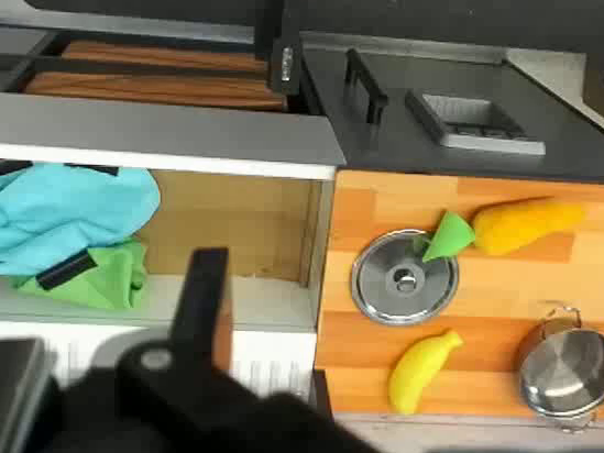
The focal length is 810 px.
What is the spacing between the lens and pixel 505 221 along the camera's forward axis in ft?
2.355

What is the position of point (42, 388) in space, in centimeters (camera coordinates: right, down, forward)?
(-3.5, 2.2, 11.1)

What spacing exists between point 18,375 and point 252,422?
3.4cm

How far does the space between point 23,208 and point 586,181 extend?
52.0 centimetres

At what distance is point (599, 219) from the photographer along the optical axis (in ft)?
2.370

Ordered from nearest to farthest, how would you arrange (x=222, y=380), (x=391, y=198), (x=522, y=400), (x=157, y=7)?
(x=222, y=380)
(x=157, y=7)
(x=391, y=198)
(x=522, y=400)

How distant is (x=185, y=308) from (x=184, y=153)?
629 millimetres

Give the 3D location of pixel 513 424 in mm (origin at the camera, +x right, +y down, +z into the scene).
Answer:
(212, 198, 815)

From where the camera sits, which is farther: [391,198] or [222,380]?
[391,198]

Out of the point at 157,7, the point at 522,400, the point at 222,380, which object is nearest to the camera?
the point at 222,380

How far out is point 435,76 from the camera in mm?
1138

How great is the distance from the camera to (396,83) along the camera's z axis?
1.088m

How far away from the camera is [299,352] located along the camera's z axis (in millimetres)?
773

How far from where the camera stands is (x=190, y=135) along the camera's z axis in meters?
0.798

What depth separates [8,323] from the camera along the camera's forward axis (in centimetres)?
72.4

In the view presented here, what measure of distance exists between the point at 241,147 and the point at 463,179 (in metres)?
0.215

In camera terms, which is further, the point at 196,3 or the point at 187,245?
the point at 187,245

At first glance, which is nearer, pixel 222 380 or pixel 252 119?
pixel 222 380

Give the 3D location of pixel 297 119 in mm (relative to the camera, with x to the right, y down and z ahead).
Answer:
(-5, -118, 877)

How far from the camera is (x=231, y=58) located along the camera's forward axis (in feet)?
3.882

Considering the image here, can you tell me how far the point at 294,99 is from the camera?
101.3cm

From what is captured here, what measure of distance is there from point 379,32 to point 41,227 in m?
0.391

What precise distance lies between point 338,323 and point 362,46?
64.0 centimetres
